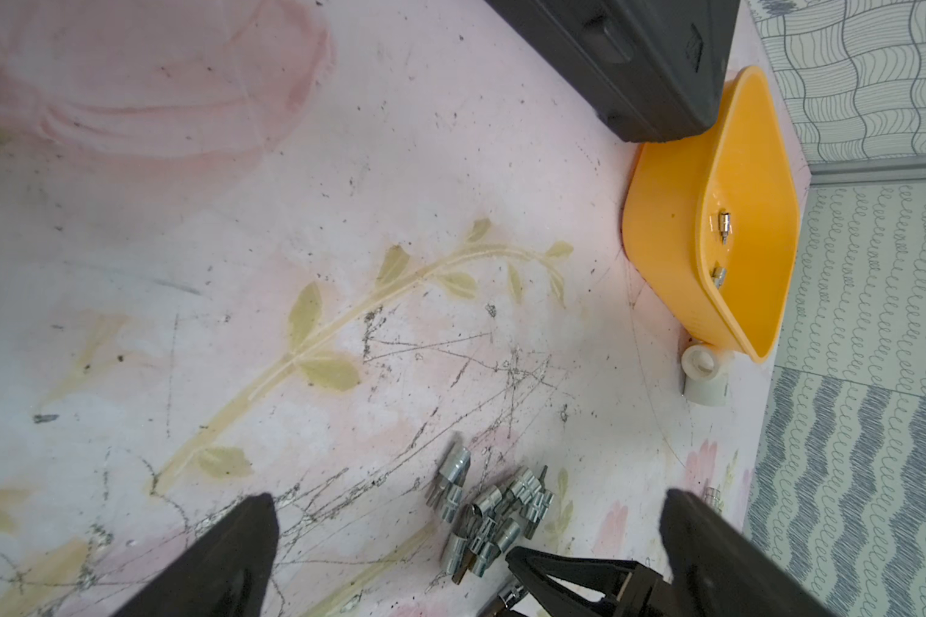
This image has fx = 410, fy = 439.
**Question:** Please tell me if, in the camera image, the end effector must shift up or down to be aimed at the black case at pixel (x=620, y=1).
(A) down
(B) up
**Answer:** B

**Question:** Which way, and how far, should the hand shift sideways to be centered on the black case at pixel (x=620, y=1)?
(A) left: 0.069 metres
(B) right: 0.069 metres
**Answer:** B

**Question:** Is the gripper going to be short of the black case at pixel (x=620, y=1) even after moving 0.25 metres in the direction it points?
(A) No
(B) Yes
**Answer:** A

